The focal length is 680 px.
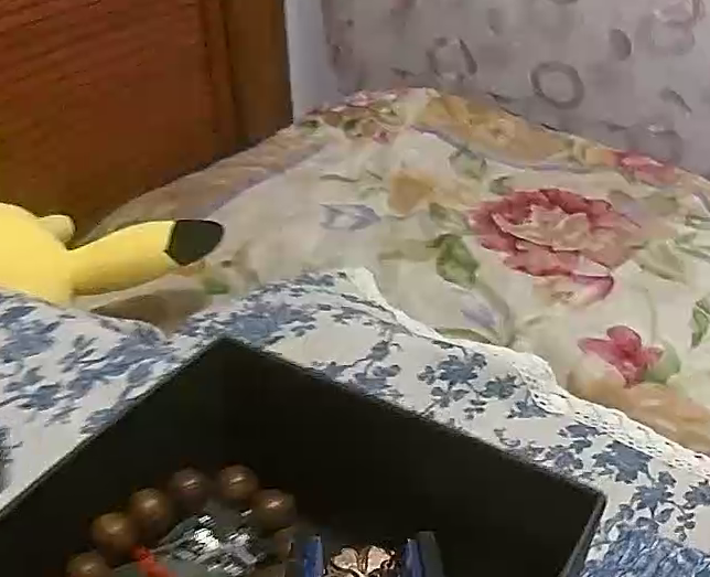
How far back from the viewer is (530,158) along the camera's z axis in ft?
3.931

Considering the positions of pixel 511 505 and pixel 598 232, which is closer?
pixel 511 505

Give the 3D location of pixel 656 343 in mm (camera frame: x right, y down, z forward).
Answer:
(356, 57, 746)

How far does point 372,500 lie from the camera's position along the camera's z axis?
0.642 feet

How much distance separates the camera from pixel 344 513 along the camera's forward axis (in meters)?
0.205

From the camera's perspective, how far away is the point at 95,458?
0.179 m

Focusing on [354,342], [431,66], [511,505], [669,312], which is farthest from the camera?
[431,66]

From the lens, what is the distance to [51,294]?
0.601 m

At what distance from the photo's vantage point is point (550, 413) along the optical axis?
2.045 ft

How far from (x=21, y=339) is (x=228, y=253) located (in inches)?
21.79

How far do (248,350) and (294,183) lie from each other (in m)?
0.870

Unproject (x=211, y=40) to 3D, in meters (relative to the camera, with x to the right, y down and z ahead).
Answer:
(-0.267, -0.472, 1.203)

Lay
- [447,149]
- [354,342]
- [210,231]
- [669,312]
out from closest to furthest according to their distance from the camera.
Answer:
[354,342], [210,231], [669,312], [447,149]

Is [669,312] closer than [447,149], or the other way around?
[669,312]

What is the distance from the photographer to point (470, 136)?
4.069 ft

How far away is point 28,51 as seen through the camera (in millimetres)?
865

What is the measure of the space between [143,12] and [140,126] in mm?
199

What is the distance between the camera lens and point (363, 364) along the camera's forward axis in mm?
623

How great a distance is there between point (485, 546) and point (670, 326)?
697 mm

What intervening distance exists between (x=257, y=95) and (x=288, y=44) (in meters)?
0.742

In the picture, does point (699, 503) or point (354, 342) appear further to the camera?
point (354, 342)

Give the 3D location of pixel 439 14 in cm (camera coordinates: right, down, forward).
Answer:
(25.1, -84.2, 195.1)

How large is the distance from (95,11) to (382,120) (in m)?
0.554
